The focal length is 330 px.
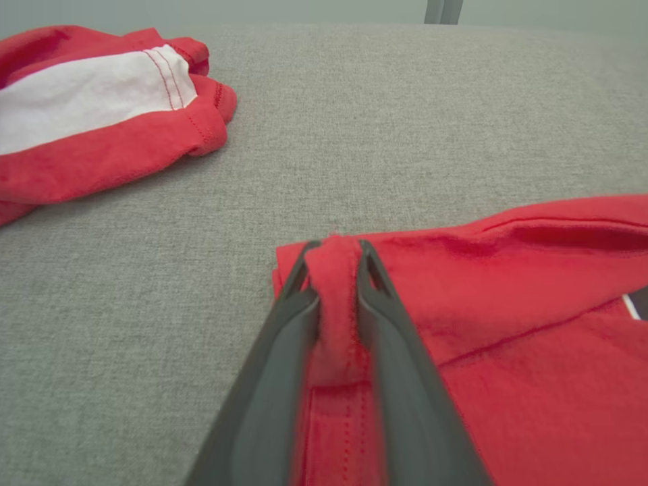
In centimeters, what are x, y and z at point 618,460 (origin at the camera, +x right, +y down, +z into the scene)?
(9.6, 7.1, 10.2)

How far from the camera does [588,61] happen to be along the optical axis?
0.26m

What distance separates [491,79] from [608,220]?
15.4 centimetres

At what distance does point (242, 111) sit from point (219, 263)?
11.5 cm

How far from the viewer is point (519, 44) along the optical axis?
0.935ft

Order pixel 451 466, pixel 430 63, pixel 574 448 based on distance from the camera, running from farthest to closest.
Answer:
1. pixel 430 63
2. pixel 574 448
3. pixel 451 466

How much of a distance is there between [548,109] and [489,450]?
213 mm

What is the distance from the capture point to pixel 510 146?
0.19 m

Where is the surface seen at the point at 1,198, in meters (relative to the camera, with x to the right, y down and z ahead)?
(-0.145, -0.020, 0.141)

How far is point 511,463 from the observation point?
0.335 ft

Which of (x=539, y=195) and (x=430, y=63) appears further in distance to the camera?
(x=430, y=63)

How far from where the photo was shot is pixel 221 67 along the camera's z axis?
0.25 meters

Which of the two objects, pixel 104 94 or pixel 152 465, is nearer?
pixel 152 465

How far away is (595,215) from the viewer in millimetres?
131

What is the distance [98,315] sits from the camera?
13.4 centimetres

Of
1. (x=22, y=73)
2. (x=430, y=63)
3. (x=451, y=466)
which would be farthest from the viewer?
(x=430, y=63)

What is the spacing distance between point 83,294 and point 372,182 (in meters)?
0.14

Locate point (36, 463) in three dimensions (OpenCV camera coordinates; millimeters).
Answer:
(-98, 76, 108)

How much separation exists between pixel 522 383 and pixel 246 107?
0.21 metres

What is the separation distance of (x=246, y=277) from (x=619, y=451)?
148 mm

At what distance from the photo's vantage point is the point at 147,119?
0.17 m

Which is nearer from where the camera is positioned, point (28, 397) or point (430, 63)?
point (28, 397)

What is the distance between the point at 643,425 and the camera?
0.11 meters
